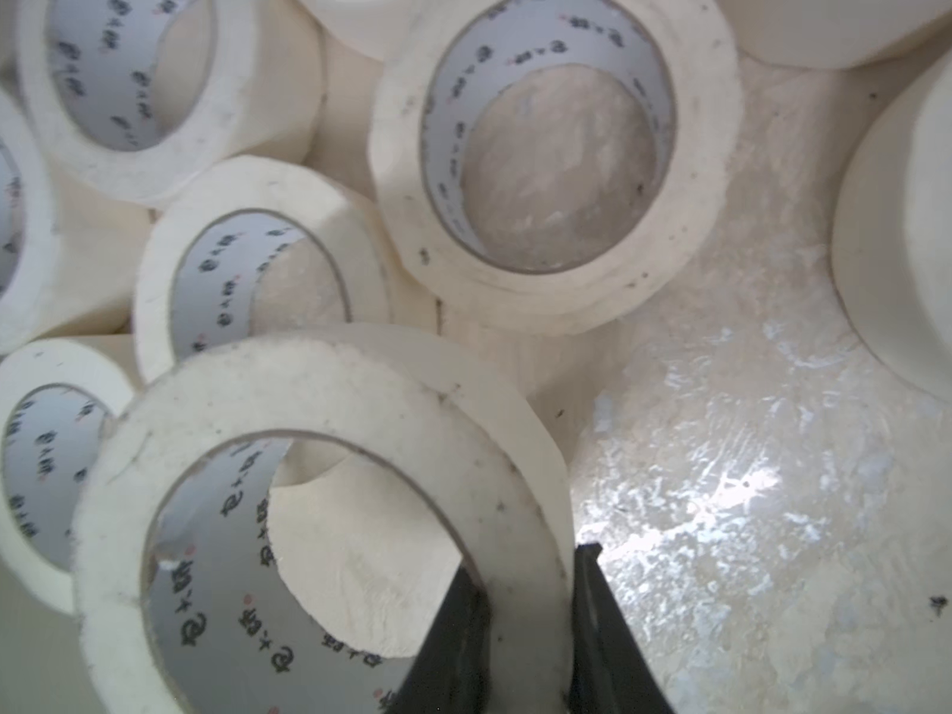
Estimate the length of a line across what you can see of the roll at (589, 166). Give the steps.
Actual size ≈ 11.3 cm
Edge pixels: (371, 166), (725, 166)
Size in pixels = 725 − 371 = 354 px
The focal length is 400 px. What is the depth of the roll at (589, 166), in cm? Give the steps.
Depth = focal length × actual size ÷ size in pixels = 400 × 11.3 ÷ 354 = 12.8 cm
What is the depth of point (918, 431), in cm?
14.2
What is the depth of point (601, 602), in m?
0.077
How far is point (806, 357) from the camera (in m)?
0.148
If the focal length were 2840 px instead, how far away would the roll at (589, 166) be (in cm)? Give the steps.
Depth = focal length × actual size ÷ size in pixels = 2840 × 11.3 ÷ 354 = 90.7 cm
